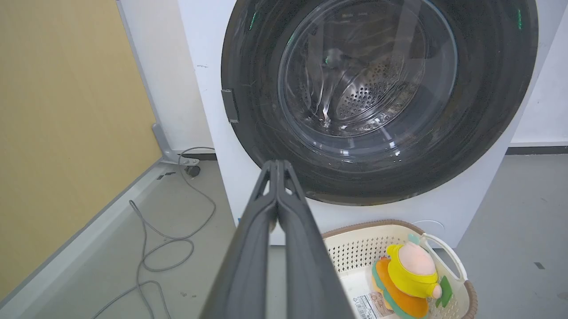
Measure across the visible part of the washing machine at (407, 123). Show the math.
Actual span ≈ 60.1 cm
Edges: (208, 123), (517, 123)
Span in pixels = 517 - 208 = 309 px
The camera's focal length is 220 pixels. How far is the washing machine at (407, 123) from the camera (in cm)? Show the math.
Depth = focal length · actual span / span in pixels = 220 · 60.1 / 309 = 42.8 cm
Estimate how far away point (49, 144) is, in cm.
61.8
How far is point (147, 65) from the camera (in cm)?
94.0
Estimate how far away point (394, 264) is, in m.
0.474
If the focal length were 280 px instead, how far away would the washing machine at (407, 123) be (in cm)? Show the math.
Depth = focal length · actual span / span in pixels = 280 · 60.1 / 309 = 54.5 cm
